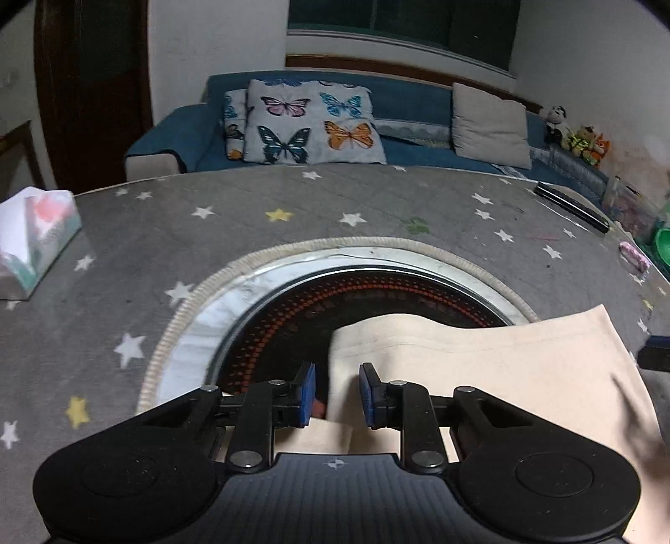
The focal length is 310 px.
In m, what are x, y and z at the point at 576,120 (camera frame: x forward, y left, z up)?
(1.559, -1.812, 1.319)

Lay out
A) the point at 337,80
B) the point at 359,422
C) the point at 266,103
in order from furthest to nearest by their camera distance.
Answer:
the point at 337,80 > the point at 266,103 > the point at 359,422

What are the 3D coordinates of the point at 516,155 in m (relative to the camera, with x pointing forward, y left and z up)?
(1.624, -1.147, 0.893)

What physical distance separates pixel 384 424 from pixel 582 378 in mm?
199

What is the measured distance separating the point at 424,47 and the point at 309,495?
2702 mm

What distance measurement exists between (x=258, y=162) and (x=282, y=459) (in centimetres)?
131.4

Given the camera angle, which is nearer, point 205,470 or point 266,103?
point 205,470

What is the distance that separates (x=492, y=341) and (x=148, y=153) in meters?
1.11

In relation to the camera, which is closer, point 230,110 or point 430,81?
point 230,110

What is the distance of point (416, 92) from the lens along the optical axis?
146.8 cm

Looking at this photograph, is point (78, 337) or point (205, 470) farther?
point (78, 337)

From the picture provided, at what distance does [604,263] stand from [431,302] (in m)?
0.33

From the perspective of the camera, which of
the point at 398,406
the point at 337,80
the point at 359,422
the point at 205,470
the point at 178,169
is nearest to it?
the point at 205,470

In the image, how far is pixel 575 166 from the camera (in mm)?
1536

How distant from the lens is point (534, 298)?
0.26m

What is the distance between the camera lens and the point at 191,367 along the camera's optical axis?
0.596 ft

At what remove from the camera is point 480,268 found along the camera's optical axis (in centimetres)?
27.8

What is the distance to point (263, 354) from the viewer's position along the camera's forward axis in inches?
7.76

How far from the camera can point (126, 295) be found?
0.21 m

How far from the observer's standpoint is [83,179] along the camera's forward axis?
150.5 centimetres

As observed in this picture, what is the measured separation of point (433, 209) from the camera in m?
0.35

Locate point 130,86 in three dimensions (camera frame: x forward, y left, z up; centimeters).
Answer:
(125.0, 125.7, 125.3)

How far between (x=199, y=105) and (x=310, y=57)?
751mm
